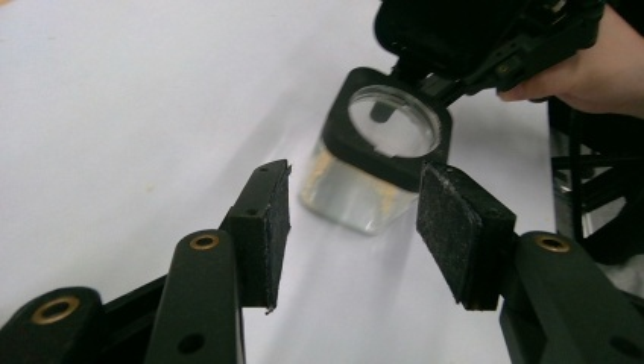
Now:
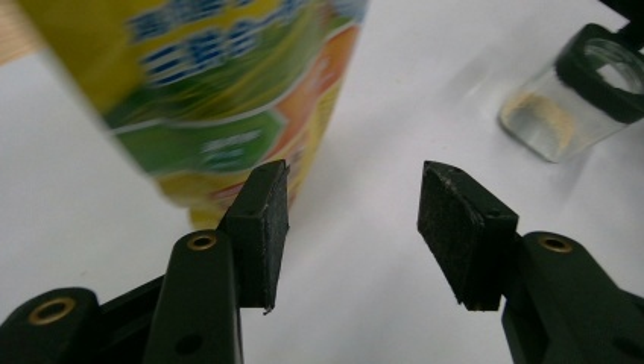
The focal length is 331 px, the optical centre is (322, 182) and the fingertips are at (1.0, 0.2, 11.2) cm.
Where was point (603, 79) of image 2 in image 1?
[376, 148]
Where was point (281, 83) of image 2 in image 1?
out of view
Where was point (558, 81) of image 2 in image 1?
[333, 157]
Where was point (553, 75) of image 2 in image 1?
[327, 151]
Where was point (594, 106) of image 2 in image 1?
[382, 179]
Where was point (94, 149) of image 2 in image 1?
out of view
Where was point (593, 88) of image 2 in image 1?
[368, 163]
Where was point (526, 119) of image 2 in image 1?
[332, 191]
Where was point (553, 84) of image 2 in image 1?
[332, 159]
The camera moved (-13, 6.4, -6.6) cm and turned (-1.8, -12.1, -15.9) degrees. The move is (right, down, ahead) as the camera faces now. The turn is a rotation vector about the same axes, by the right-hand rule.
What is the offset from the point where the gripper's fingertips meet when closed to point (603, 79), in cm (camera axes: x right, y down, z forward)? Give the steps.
In image 1: (376, 148)
Lens distortion: small
Corrected for the turn = (376, 148) rotated by (1.8, 12.1, 15.9) degrees = (460, 162)
Shift in x = 460 − 603 = -143 px
Pixels from centre = 460 − 322 = 138 px
Depth = (focal length × move right − pixels from centre × move ahead) / shift = (331 × (-13) − 138 × (-6.6)) / (-143) = (-4303 − (-910.8)) / (-143) = -3392.2 / (-143) = 23.7 cm
Right of the camera ≈ 20.4 cm
Down from the camera ≈ -7.5 cm
Offset = (right, down, depth) − fingertips = (20.4, -7.5, 23.7) − (1.0, 0.2, 11.2) = (19.4, -7.7, 12.5) cm
Between the fingers? no
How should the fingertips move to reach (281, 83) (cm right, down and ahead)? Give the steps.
In image 1: out of view, so can't triangulate
Estimated depth ≈ 11.6 cm
Right of the camera = (x − centre x) × depth / focal length = (281 − 322) × 11.6 / 331 = -1.4 cm
Down from the camera = (y − centre y) × depth / focal length = (83 − 182) × 11.6 / 331 = -3.5 cm
Offset = (right, down, depth) − fingertips = (-1.4, -3.5, 11.6) − (1.0, 0.2, 11.2) = (-2.4, -3.7, 0.4) cm
Between the fingers? no
